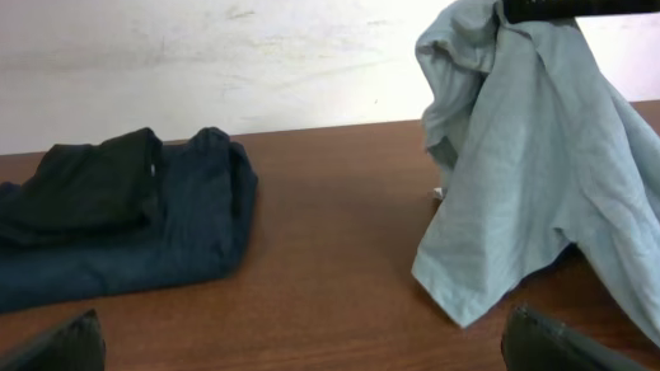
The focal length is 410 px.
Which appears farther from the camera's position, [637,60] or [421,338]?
[637,60]

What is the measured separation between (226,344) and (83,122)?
465 millimetres

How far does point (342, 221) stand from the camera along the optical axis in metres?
0.42

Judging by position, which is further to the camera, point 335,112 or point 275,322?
point 335,112

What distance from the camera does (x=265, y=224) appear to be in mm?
420

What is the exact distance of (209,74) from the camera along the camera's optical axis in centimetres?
57.5

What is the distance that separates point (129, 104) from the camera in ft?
1.92

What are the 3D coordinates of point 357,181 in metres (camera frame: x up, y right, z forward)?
(0.005, 0.032, 0.487)

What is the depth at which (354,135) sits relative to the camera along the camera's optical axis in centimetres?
59.7

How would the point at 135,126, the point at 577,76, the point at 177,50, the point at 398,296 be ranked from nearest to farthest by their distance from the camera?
the point at 577,76 < the point at 398,296 < the point at 177,50 < the point at 135,126

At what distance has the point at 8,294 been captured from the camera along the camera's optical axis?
0.31 metres

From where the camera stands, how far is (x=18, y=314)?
1.044ft

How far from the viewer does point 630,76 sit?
642 millimetres

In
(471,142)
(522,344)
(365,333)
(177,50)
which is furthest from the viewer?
(177,50)

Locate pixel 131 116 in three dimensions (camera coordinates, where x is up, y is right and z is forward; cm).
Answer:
(10.2, -29.4, 59.2)

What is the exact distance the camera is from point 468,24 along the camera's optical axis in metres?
0.25

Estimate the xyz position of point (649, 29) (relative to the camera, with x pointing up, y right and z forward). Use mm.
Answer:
(223, 455, 610)

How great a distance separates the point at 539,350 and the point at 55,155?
0.47 meters

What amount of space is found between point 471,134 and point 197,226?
0.23 m

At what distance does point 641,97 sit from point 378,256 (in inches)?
22.13

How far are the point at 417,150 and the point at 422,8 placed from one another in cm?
19.5

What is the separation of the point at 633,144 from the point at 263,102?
462 millimetres

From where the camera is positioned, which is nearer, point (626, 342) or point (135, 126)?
point (626, 342)
